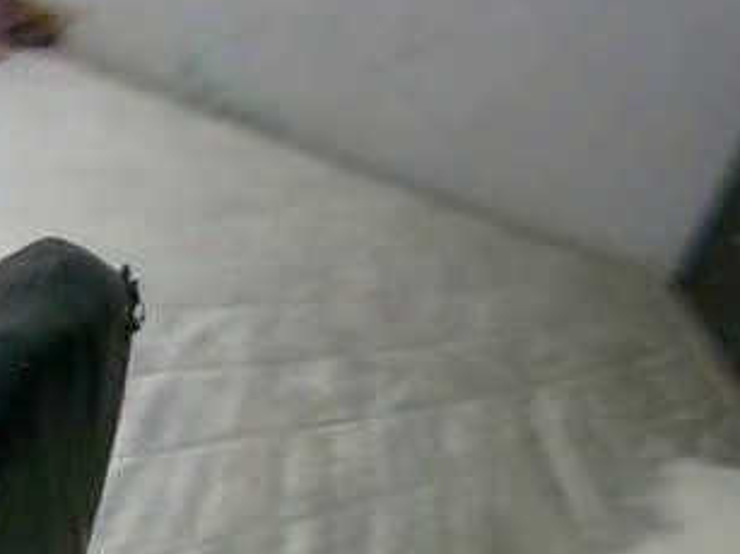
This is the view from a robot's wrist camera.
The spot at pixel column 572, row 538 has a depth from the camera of 86 cm.
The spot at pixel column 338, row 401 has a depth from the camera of 91 cm.
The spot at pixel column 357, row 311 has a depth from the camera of 108 cm.
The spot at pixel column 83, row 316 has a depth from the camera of 9 cm.
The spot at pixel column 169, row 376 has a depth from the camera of 83 cm.
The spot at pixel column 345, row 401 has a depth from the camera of 91 cm.
